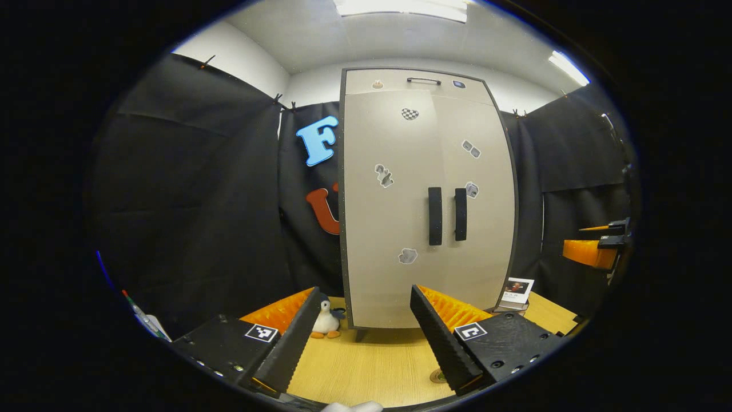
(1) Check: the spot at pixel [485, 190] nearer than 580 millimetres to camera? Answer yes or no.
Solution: yes
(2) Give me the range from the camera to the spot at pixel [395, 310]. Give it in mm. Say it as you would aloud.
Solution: four hundred fifty-nine millimetres
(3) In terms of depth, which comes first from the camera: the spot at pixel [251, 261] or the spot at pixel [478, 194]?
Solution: the spot at pixel [478, 194]
